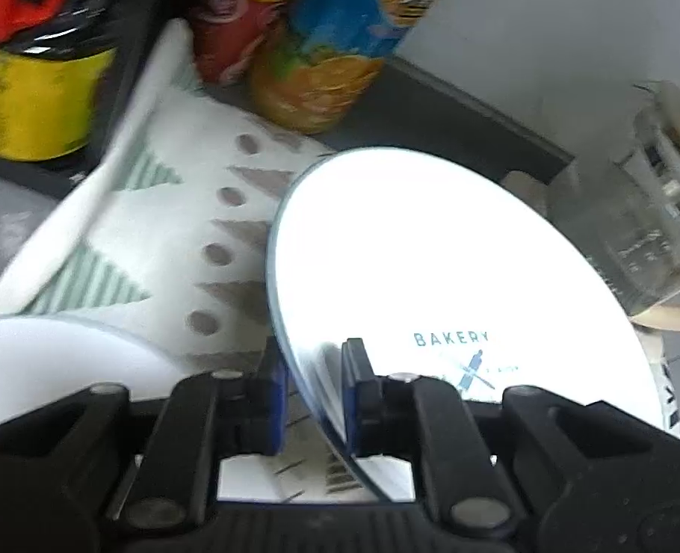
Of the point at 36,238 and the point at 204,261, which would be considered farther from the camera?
the point at 204,261

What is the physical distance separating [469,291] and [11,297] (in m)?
0.216

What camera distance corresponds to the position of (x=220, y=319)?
322 mm

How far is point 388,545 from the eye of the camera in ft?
0.195

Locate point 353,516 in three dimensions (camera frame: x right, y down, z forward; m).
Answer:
(0.002, 0.030, 0.064)

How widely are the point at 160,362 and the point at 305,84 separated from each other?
0.231 m

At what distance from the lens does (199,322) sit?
314 millimetres

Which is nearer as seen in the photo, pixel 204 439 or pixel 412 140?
pixel 204 439

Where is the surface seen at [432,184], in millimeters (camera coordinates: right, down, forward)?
(38, -37, 222)

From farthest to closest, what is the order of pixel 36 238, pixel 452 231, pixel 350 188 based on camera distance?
1. pixel 36 238
2. pixel 452 231
3. pixel 350 188

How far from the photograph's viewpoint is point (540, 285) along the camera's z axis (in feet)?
0.743

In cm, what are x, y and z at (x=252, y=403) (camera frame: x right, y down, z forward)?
(-1.7, 2.5, 10.7)

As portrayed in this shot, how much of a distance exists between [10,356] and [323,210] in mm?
154

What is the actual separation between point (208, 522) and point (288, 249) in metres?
0.116

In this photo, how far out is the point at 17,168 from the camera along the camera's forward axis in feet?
0.900

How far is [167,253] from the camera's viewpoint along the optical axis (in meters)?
0.323

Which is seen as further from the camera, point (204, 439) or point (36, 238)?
point (36, 238)

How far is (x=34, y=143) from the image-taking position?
263mm

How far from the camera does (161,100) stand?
31.4 cm

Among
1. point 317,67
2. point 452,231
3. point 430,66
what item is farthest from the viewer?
point 430,66

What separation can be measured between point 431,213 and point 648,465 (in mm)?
161

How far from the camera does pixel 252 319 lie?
1.095 ft

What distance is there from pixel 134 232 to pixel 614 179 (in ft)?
1.166
